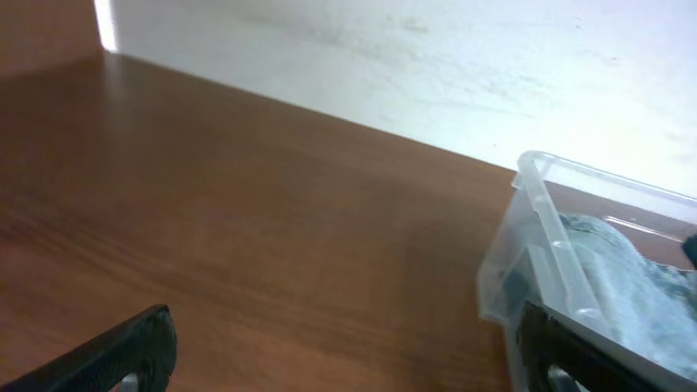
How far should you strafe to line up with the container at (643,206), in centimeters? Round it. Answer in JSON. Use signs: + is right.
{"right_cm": 27}
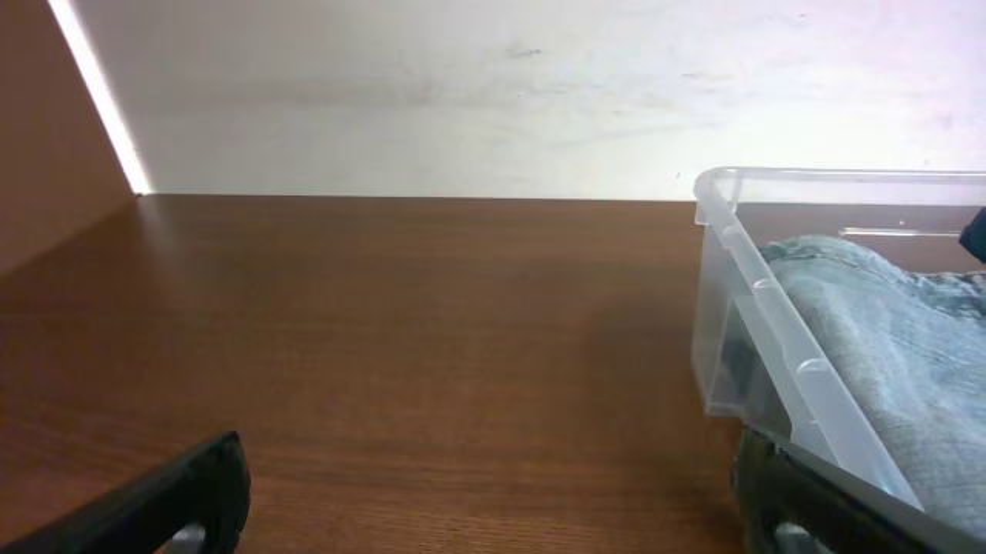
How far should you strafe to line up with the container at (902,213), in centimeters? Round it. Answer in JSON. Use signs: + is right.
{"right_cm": 26}
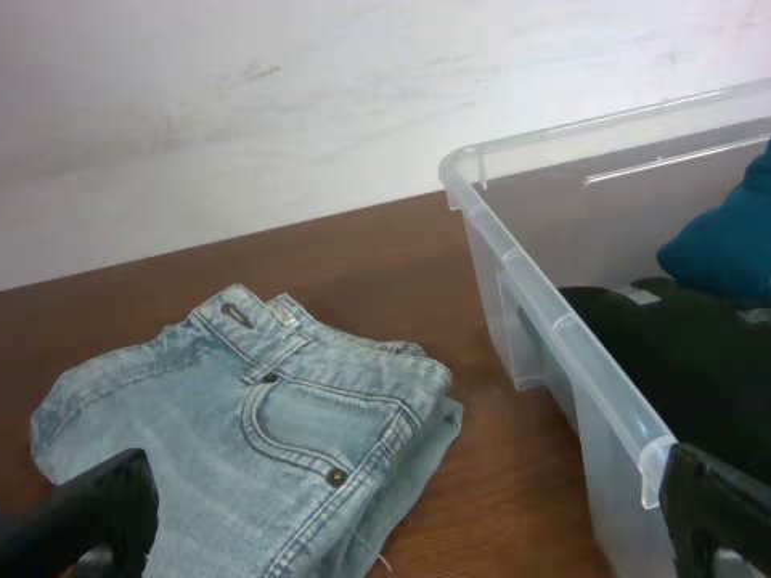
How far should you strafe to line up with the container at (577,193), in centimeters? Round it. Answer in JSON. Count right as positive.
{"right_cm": 11}
